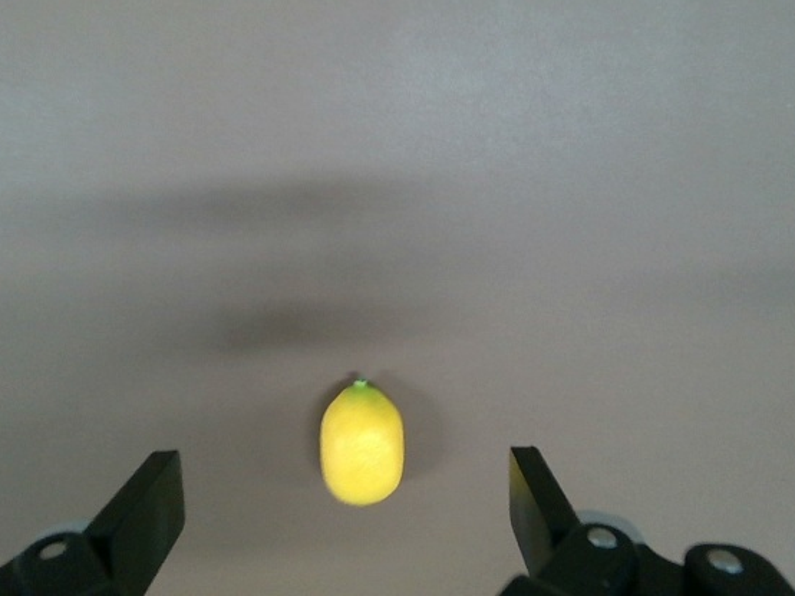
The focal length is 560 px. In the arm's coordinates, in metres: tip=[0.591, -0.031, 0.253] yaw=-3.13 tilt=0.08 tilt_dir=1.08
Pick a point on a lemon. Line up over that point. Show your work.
Lemon: at (362, 444)
Going straight down, the gripper lands at: (379, 269)
Gap right in the picture ≈ -0.011 m
Gap up in the picture ≈ -0.111 m
Picture right, in the arm's axes = (cos(yaw), sin(yaw)) = (cos(-3.13), sin(-3.13)) = (-1.000, -0.012)
Picture up, in the arm's axes = (-sin(yaw), cos(yaw)) = (0.012, -1.000)
Move = gap right × picture right + gap up × picture up = -0.011 × (-1.000, -0.012) + (-0.111) × (0.012, -1.000) = (0.010, 0.111) m
Goal = tip + move = (0.591, -0.031) + (0.010, 0.111) = (0.601, 0.080) m
Length of the move = √(0.010² + 0.111²) = 0.111 m
Lined up before the move (within 0.02 m)? 0.111 ≥ 0.02, so no
